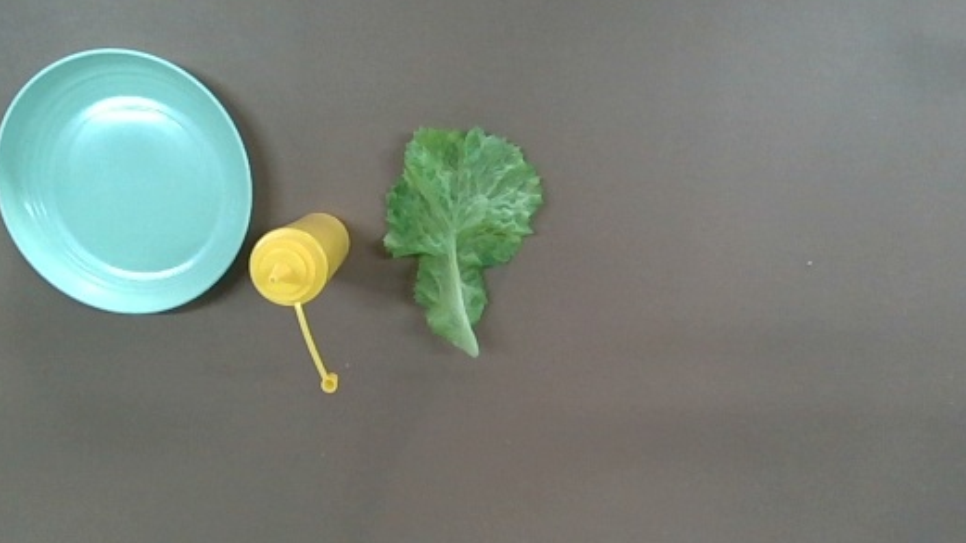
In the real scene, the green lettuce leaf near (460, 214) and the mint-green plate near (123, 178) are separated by 0.266 m, point to point.
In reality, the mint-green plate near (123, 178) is 0.200 m wide.
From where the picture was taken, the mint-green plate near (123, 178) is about 0.561 m away.
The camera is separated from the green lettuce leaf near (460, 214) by 0.547 m.
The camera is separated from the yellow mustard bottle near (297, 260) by 0.423 m.
